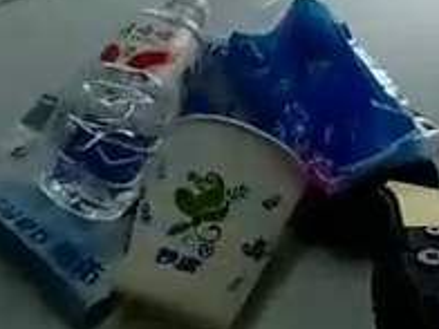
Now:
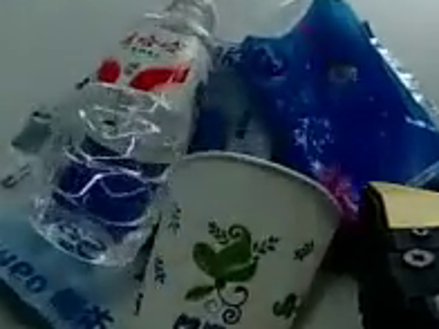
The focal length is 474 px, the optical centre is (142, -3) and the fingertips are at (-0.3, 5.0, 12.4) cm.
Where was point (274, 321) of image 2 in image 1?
[244, 261]
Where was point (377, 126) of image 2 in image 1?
[351, 112]
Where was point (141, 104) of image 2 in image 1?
[137, 80]
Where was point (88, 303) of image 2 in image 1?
[84, 255]
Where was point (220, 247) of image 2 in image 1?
[197, 192]
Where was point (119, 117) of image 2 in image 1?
[118, 88]
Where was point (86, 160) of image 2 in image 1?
[88, 126]
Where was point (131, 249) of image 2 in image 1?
[122, 205]
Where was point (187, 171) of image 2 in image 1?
[173, 134]
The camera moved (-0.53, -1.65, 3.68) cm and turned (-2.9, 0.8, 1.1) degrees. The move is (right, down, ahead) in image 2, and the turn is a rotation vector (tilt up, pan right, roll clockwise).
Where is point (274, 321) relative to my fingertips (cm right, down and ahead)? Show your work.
In image 1: (244, 261)
Lens distortion: too large to triangulate
Estimated depth: about 13.0 cm
Right of the camera: about 4.5 cm
Down from the camera: about 11.1 cm
Offset = (right, down, depth) - fingertips = (4.5, 11.1, 13.0) - (-0.3, 5.0, 12.4) = (4.8, 6.1, 0.6) cm
Between the fingers? no
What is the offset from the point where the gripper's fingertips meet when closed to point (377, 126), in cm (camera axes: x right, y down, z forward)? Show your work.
In image 1: (351, 112)
Lens distortion: too large to triangulate
Estimated depth: about 21.7 cm
Right of the camera: about 12.1 cm
Down from the camera: about 6.6 cm
Offset = (right, down, depth) - fingertips = (12.1, 6.6, 21.7) - (-0.3, 5.0, 12.4) = (12.4, 1.6, 9.3) cm
Between the fingers? no
